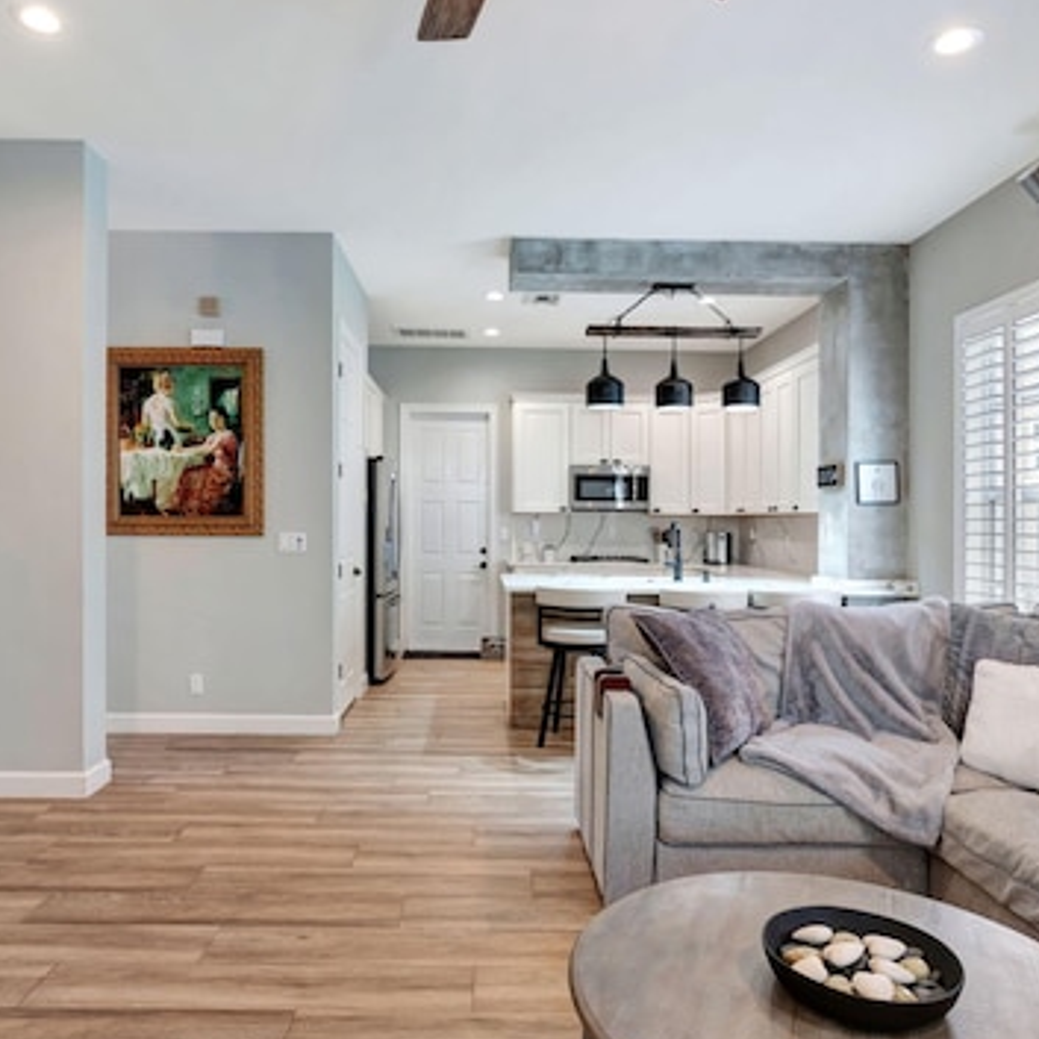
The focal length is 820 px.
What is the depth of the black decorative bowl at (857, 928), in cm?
128.6
